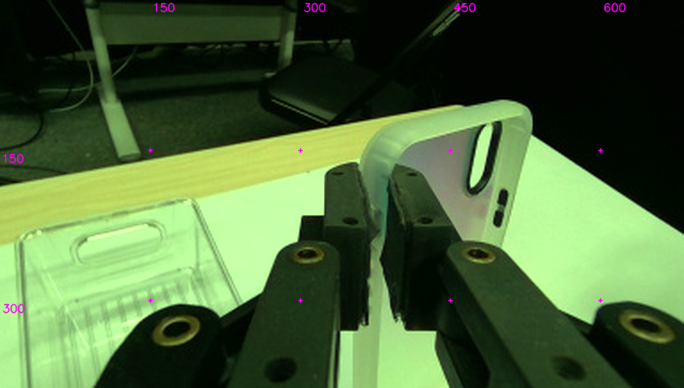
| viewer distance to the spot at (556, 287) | 14.7 inches. |
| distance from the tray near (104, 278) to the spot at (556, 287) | 15.5 inches. |
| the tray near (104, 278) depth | 10.8 inches. |
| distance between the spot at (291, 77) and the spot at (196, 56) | 47.6 inches. |
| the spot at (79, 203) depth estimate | 14.2 inches. |
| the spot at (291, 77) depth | 42.4 inches. |
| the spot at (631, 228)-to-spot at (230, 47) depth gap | 67.7 inches. |
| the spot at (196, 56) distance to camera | 80.1 inches. |
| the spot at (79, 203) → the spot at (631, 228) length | 24.3 inches. |
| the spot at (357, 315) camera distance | 3.3 inches. |
